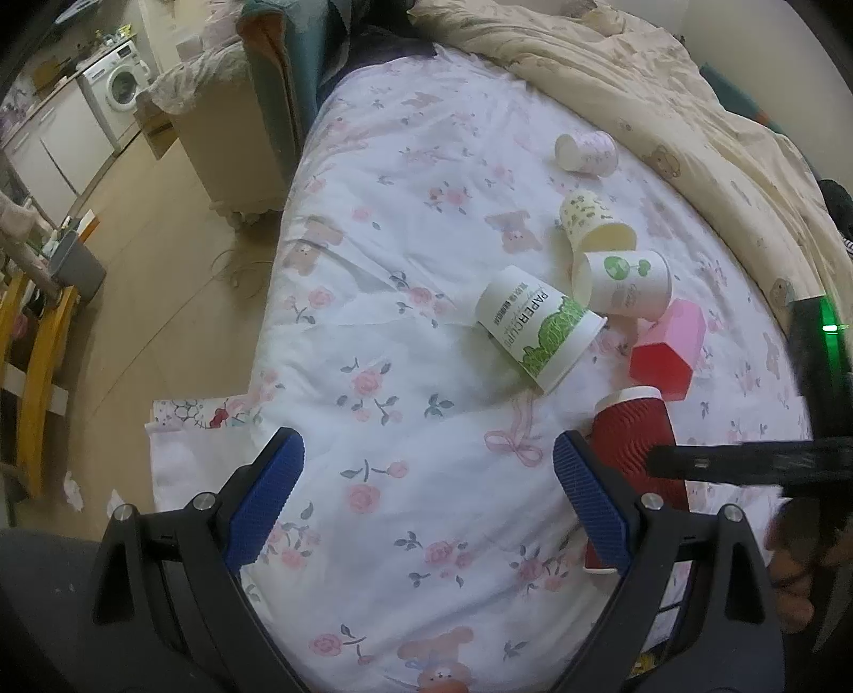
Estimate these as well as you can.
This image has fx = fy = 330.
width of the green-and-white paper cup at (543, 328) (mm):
54
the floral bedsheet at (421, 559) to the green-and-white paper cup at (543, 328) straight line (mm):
171
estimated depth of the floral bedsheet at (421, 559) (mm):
179
